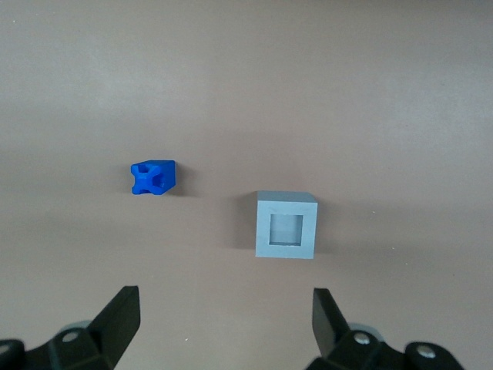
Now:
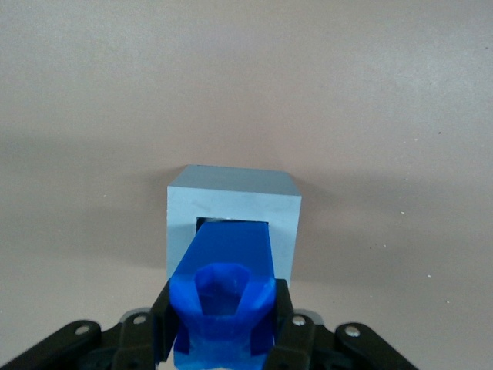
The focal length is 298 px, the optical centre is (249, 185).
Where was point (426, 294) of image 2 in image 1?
[393, 259]
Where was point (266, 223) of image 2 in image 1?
[302, 216]
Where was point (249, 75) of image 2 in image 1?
[288, 144]
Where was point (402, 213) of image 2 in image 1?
[373, 212]
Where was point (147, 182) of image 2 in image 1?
[235, 200]
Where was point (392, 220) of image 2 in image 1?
[368, 216]
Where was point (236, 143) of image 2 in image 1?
[281, 178]
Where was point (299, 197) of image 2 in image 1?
[316, 203]
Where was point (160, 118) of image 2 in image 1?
[243, 167]
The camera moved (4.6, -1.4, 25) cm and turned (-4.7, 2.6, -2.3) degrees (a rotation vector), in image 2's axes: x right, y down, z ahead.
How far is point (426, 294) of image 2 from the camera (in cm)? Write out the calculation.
Same point in image 1: (393, 259)
Lens distortion: small
Corrected for the turn = (393, 259) rotated by (4.7, -2.6, 2.3) degrees = (372, 238)
Parallax in y = 238 - 294 = -56 px
Pixels from centre = 238 - 185 = 53 px
Depth = (focal length * move down - pixels from centre * move ahead) / parallax = (298 * (-1.4) - 53 * 25) / (-56) = (-417.2 - 1325) / (-56) = -1742.2 / (-56) = 31.1 cm
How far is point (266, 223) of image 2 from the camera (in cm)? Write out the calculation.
Same point in image 1: (302, 216)
Lens distortion: small
Corrected for the turn = (302, 216) rotated by (4.7, -2.6, 2.3) degrees = (287, 193)
Parallax in y = 193 - 223 = -30 px
Pixels from centre = 193 - 185 = 8 px
Depth = (focal length * move down - pixels from centre * move ahead) / parallax = (298 * (-1.4) - 8 * 25) / (-30) = (-417.2 - 200) / (-30) = -617.2 / (-30) = 20.6 cm
